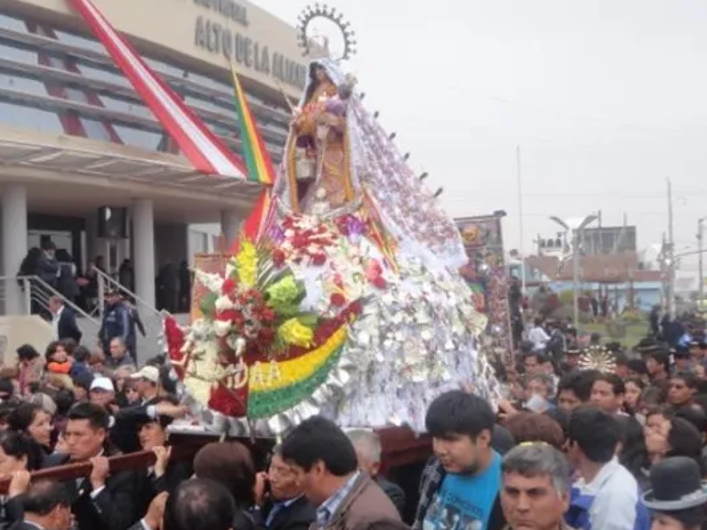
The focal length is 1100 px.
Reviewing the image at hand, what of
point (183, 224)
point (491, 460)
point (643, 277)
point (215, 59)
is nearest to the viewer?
point (491, 460)

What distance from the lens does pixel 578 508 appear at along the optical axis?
4.48 m

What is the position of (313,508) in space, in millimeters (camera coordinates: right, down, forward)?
(-155, 944, 4288)

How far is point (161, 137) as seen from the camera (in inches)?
933

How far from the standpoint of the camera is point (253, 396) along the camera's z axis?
19.0 feet

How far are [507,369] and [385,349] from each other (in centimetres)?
468

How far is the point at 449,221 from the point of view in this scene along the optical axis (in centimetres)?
845

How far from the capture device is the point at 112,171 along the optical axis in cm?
1979

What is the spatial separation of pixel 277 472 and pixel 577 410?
4.56 feet

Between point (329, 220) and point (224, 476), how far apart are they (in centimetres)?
333

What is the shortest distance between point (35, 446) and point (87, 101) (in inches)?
674

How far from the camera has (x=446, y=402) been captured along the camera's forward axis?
417 centimetres

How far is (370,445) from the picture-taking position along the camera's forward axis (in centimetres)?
473

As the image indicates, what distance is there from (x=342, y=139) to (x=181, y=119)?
12.7m

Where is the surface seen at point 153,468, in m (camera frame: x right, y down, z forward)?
(-0.96, 0.97, 5.26)

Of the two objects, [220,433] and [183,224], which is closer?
[220,433]

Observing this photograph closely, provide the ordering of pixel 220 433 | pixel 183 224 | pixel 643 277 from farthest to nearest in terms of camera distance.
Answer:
pixel 643 277 > pixel 183 224 > pixel 220 433

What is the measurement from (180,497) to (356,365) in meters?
2.44

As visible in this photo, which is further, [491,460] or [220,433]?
[220,433]

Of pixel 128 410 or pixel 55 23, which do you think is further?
pixel 55 23

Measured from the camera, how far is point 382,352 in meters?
6.23

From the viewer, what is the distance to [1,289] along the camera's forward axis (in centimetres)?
1922

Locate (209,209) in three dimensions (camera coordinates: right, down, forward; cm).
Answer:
(-344, -132, 2623)
